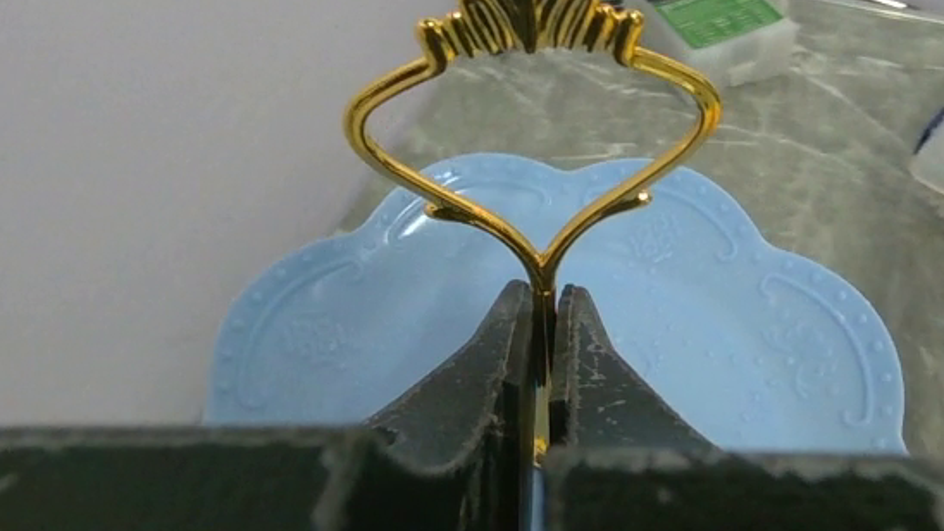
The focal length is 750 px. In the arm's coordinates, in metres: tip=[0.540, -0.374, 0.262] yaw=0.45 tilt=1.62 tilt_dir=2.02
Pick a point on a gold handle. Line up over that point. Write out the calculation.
Gold handle: at (527, 2)
Going straight down, the gripper lands at: (553, 297)
Gap right in the picture: about 0.002 m
Gap up in the picture: about 0.005 m
Picture right, in the arm's axes = (cos(yaw), sin(yaw)) = (cos(0.45), sin(0.45)) = (0.900, 0.435)
Picture up, in the arm's axes = (-sin(yaw), cos(yaw)) = (-0.435, 0.900)
Move = gap right * picture right + gap up * picture up = 0.002 * (0.900, 0.435) + 0.005 * (-0.435, 0.900) = (0.000, 0.005) m
Target = tip + move = (0.540, -0.374) + (0.000, 0.005) = (0.540, -0.369) m
Distance to move = sqrt(0.000^2 + 0.005^2) = 0.005 m
Lined up before the move (within 0.02 m)? 0.005 < 0.02, so yes
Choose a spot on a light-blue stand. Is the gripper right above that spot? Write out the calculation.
Light-blue stand: at (753, 324)
Going straight down, the gripper lands at: (553, 297)
Gap right in the picture: about 0.045 m
Gap up in the picture: about 0.013 m (measured in the arm's xy plane; from this camera angle, the point appears below the landing spot)
Picture right, in the arm's axes = (cos(yaw), sin(yaw)) = (cos(0.45), sin(0.45)) = (0.900, 0.435)
Picture up, in the arm's axes = (-sin(yaw), cos(yaw)) = (-0.435, 0.900)
Move = gap right * picture right + gap up * picture up = 0.045 * (0.900, 0.435) + 0.013 * (-0.435, 0.900) = (0.035, 0.031) m
Target = tip + move = (0.540, -0.374) + (0.035, 0.031) = (0.575, -0.343) m
Distance to move = sqrt(0.035^2 + 0.031^2) = 0.047 m
Lined up (within 0.02 m)? 0.047 >= 0.02, so no
